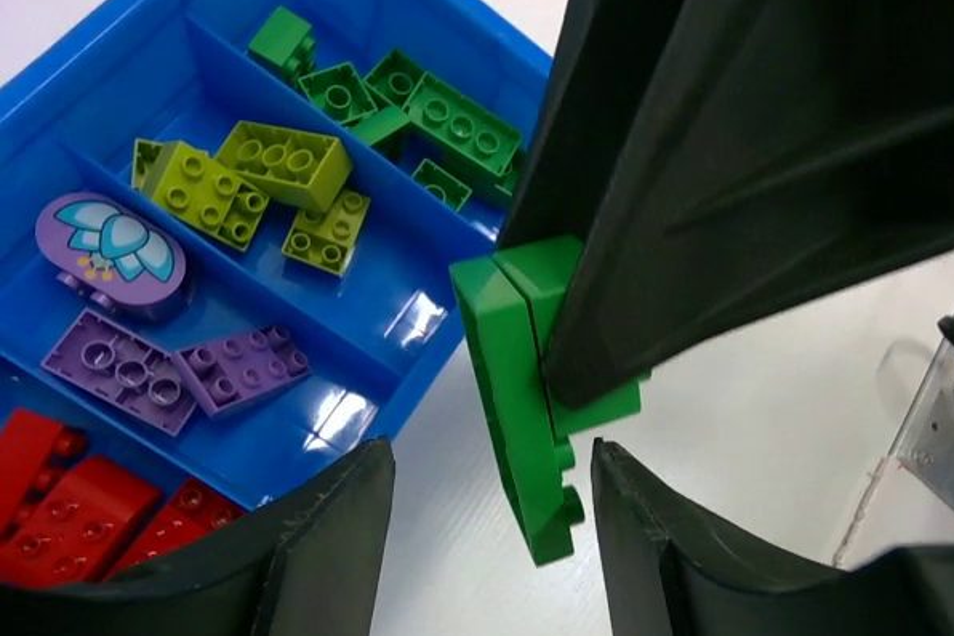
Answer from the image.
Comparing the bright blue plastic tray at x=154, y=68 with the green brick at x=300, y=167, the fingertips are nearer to the green brick.
